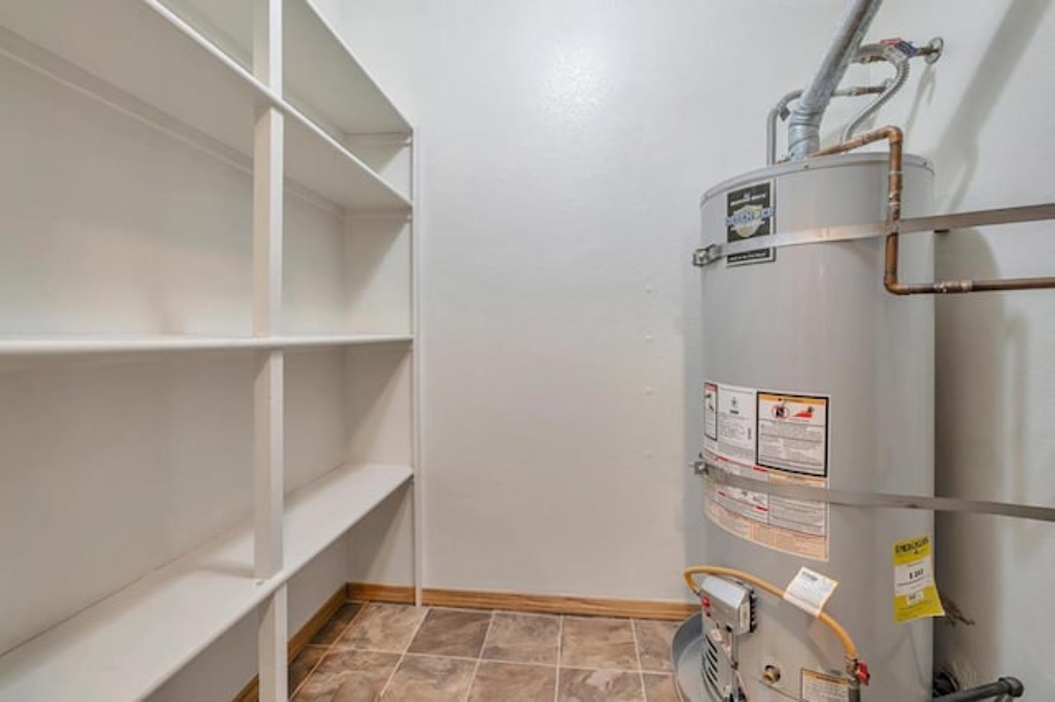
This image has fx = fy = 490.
1. Of the vertical shelf support at (417, 373) and the manufacturer label on water heater at (772, 460), which lies nearer to the camera? Answer in a sentence.
It looks like the manufacturer label on water heater is nearer.
2. Of the spot at pixel (417, 473) and the spot at pixel (861, 376), which is a longer way from the camera? Tell me briefly.
The spot at pixel (417, 473).
3. Compared with the spot at pixel (523, 470), is the yellow hanging tag closer to the camera?
Yep
